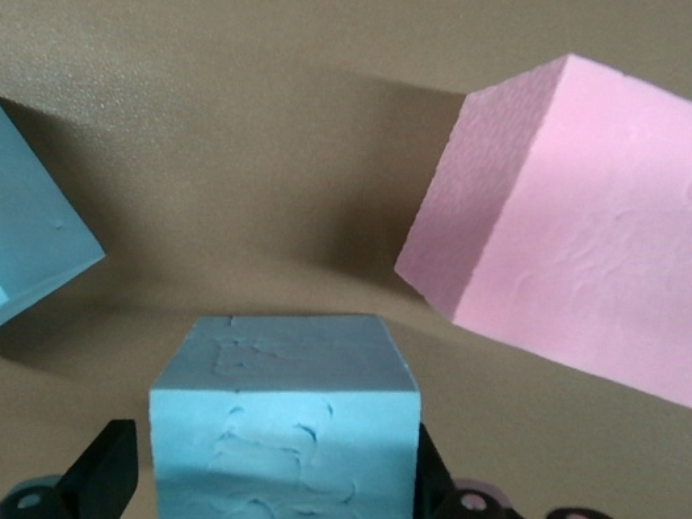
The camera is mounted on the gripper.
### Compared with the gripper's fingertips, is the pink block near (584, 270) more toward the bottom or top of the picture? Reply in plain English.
The pink block near (584, 270) is nearer the top of the picture than the gripper's fingertips.

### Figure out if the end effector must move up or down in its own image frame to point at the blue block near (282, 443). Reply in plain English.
To be aimed dead at the blue block near (282, 443), I should move in my camera view up.

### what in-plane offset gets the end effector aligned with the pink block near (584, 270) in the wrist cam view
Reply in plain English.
To line the gripper up with the pink block near (584, 270), it should move 71 mm right and 66 mm up.

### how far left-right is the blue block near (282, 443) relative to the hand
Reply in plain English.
Measured left/right from the fingertips, the blue block near (282, 443) sits 7 mm right.

